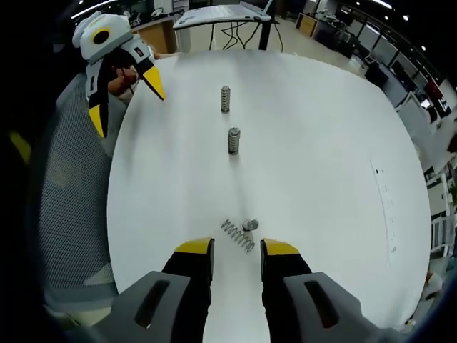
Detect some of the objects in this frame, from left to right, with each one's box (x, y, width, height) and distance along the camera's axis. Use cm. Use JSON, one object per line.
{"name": "metal spring", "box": [221, 219, 34, 34], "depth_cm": 19.3}
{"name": "metal spring", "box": [221, 86, 10, 27], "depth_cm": 24.0}
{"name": "metal spring", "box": [228, 127, 13, 27], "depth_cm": 18.7}
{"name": "metal bolt", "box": [241, 219, 17, 13], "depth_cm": 15.1}

